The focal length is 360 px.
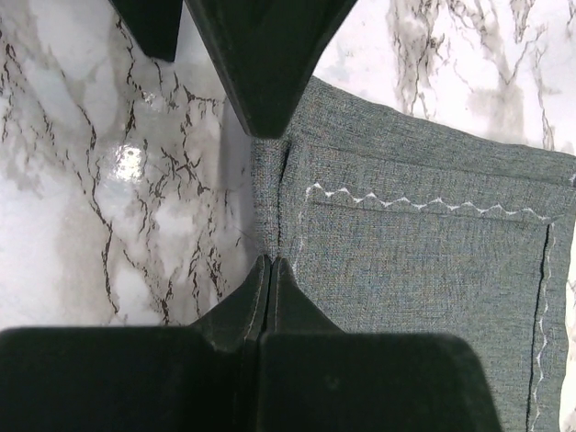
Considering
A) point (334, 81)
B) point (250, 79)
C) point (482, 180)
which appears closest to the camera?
point (250, 79)

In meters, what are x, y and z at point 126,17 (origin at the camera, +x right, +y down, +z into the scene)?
(-0.061, -0.075, 0.136)

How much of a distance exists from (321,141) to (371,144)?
0.028 meters

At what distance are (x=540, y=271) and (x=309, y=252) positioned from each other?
0.568ft

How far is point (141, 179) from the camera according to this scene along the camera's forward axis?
15.4cm

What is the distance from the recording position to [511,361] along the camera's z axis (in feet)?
0.760

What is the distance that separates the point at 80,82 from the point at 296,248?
11.5 cm

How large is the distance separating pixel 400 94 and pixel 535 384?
212 millimetres

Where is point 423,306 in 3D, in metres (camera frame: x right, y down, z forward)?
(0.077, 0.052, 0.204)

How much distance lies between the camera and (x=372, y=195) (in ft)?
0.622

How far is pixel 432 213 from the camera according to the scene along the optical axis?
0.672 ft

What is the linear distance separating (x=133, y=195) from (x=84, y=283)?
0.133 feet

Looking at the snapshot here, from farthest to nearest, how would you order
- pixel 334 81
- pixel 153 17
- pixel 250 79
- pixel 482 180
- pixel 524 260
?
1. pixel 524 260
2. pixel 482 180
3. pixel 334 81
4. pixel 153 17
5. pixel 250 79

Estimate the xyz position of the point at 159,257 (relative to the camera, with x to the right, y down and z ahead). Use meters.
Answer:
(-0.056, 0.018, 0.156)

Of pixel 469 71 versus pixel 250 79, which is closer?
pixel 250 79

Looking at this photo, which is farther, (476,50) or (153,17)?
(476,50)

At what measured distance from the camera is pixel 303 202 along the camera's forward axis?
0.570ft

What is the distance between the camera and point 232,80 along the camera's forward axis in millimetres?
88

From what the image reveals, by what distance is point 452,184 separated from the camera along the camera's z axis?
0.206 m

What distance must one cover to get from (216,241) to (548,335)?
237mm

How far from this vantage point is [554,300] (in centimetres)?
24.6

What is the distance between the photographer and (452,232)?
21.1cm

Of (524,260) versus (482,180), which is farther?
(524,260)
